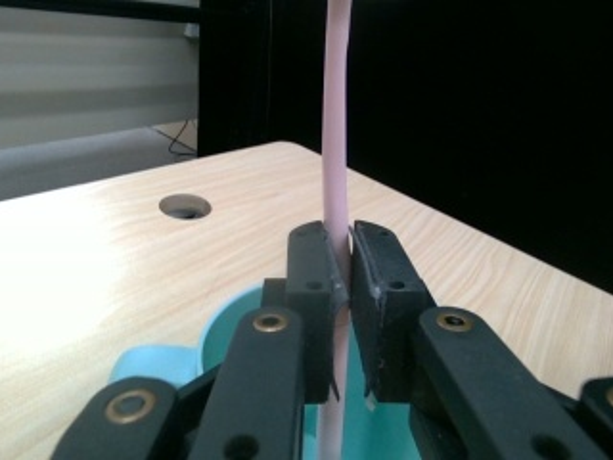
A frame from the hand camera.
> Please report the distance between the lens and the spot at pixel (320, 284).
Around 7.5 cm.
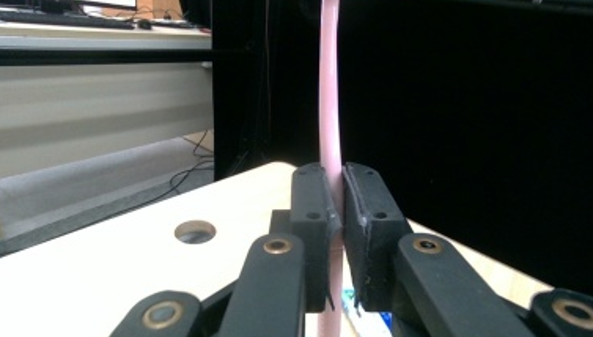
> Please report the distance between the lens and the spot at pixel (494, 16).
Around 89.3 cm.
